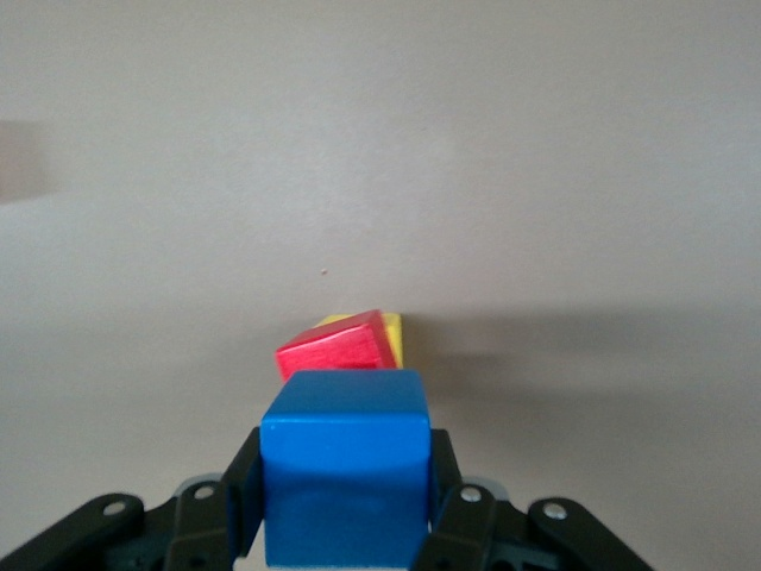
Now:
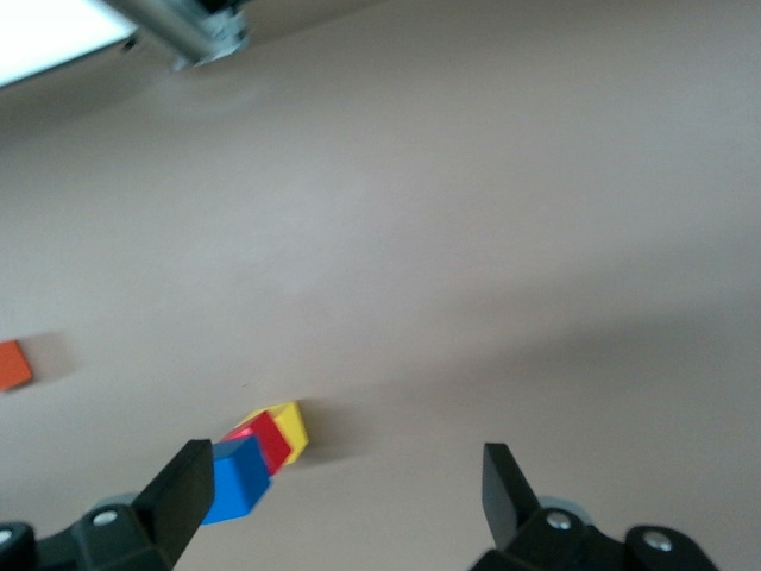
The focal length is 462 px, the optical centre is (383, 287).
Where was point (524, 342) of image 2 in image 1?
out of view
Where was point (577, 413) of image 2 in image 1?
out of view
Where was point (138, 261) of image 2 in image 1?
[197, 27]
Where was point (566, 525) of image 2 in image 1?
on the gripper
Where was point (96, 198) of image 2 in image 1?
out of view
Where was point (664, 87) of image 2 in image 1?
out of view
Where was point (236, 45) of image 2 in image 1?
out of view
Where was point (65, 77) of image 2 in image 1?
out of view
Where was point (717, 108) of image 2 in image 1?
out of view
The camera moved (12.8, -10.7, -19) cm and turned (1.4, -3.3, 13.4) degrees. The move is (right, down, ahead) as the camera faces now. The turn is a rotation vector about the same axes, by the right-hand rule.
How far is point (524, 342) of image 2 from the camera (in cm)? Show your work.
In image 1: out of view, so can't triangulate
Estimated depth ≈ 46.1 cm
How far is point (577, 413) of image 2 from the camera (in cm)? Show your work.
In image 1: out of view, so can't triangulate
Estimated depth ≈ 46.0 cm
